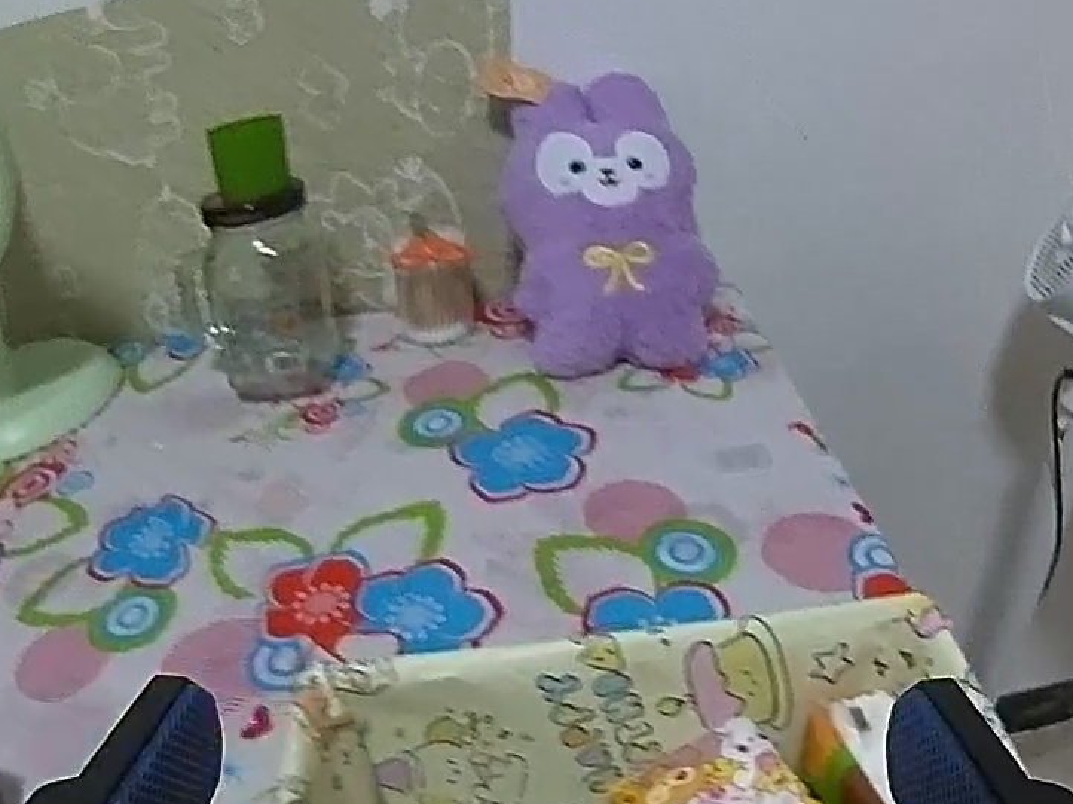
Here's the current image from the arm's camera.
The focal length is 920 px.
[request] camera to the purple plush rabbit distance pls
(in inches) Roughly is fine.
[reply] Close to 23 inches.
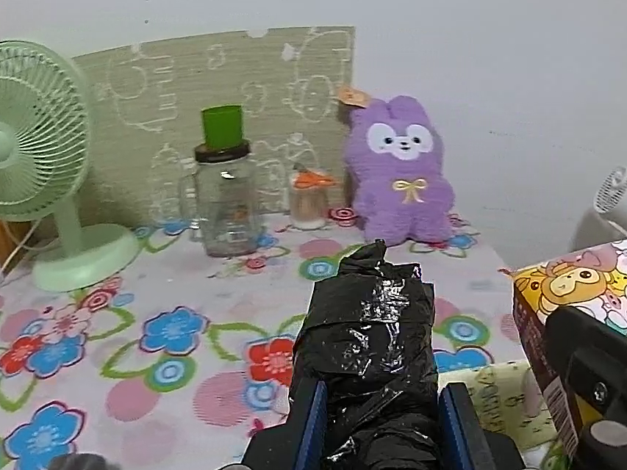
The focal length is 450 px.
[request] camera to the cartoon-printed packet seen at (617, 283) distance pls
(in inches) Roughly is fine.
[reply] Close to 5 inches.
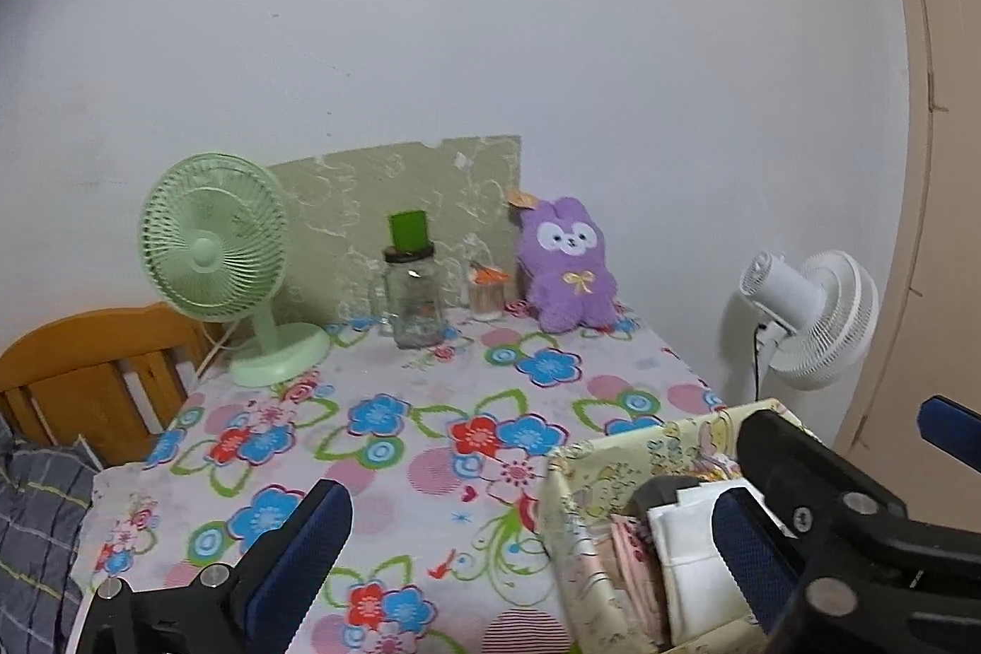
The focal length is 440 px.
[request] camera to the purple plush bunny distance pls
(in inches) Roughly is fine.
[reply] Close to 25 inches.
